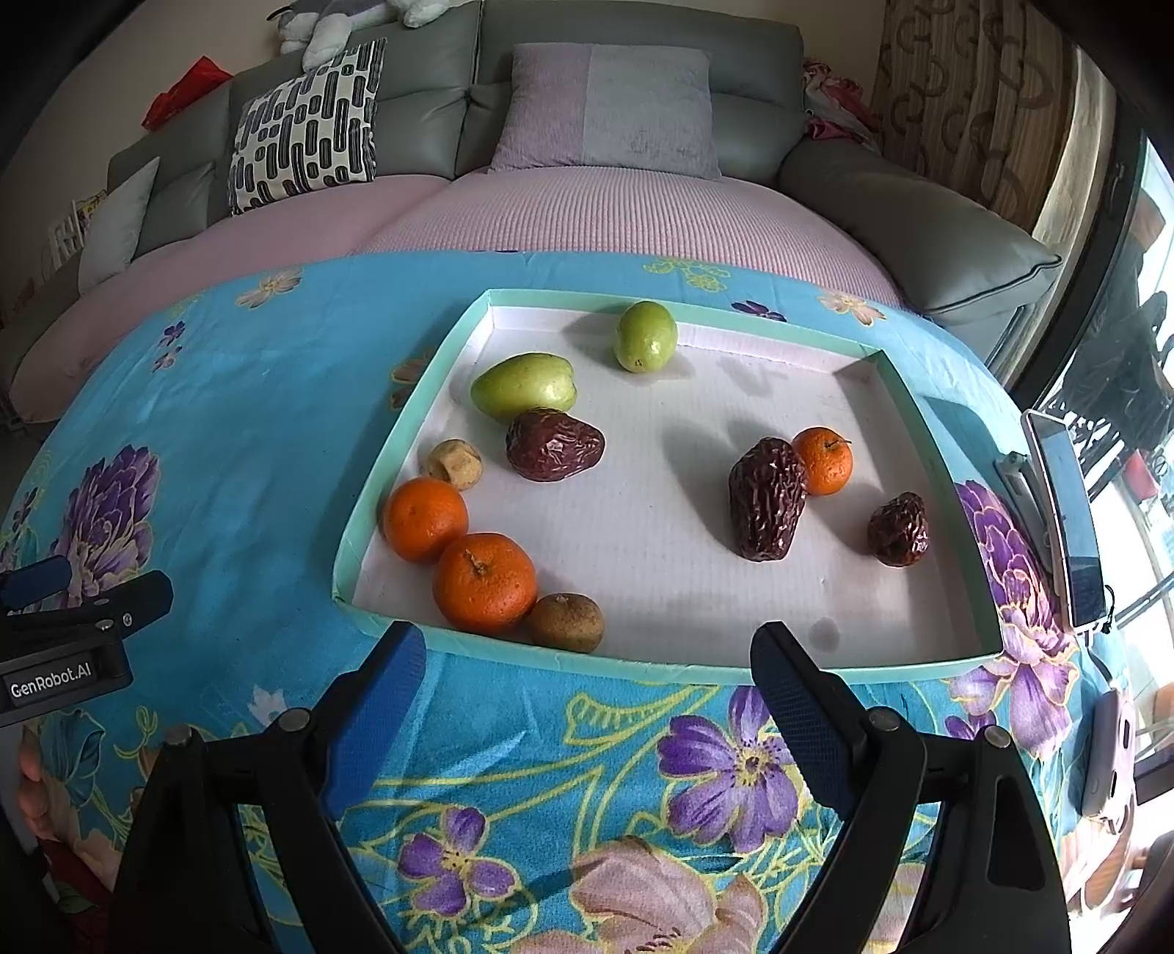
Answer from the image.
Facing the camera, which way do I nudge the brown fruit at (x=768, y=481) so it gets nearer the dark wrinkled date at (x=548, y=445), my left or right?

right

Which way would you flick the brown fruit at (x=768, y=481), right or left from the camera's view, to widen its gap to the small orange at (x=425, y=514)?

right

